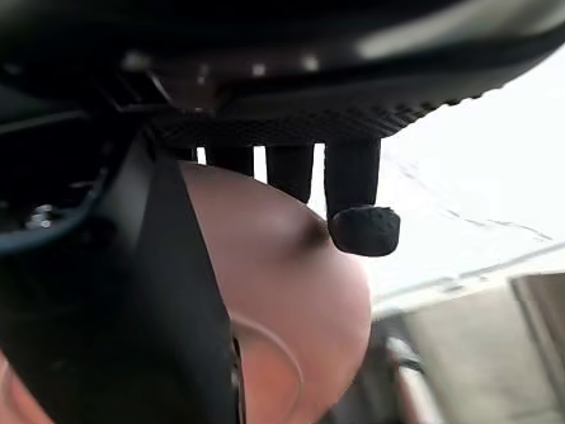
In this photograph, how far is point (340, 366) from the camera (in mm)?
117

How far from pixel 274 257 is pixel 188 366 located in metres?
0.048

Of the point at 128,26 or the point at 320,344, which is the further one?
the point at 320,344

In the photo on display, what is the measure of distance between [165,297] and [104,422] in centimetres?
2.3

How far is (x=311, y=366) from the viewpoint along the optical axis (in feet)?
0.366

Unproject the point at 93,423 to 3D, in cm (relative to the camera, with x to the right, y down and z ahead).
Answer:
(-3.0, 3.4, 5.7)

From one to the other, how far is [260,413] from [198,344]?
0.199 ft

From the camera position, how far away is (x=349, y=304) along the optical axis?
117mm

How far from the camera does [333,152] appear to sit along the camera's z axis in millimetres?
104

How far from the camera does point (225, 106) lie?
62mm

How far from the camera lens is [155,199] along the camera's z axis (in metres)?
0.061

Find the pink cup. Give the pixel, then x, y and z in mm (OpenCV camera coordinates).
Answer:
[295,304], at (3, 26, 107)

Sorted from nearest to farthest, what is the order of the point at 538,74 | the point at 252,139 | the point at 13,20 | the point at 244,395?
the point at 13,20 < the point at 252,139 < the point at 244,395 < the point at 538,74

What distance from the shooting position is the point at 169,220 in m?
0.064

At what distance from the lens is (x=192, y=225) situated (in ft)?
0.244

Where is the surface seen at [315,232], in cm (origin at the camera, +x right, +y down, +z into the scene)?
(1.0, 0.6, 11.4)

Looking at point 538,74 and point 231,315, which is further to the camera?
point 538,74

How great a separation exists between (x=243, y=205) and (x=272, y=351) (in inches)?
1.64
